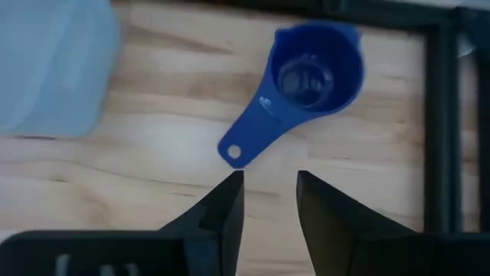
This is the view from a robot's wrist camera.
Operator: how far from the rail at (440, 115) are the gripper tips right now
Use m.
Robot: The rail at (440, 115) is located 0.212 m from the end effector's fingertips.
Operator: In gripper terms, how much left/right and up/down until the tool tip points at the purple cup at (306, 77), in m?
Robot: The sideways and vertical offset from the gripper's axis to the purple cup at (306, 77) is 0.042 m to the right and 0.030 m up.
Operator: I want to know how far the purple cup at (306, 77) is from the camera. Use m.
Robot: The distance from the camera to the purple cup at (306, 77) is 0.223 m.
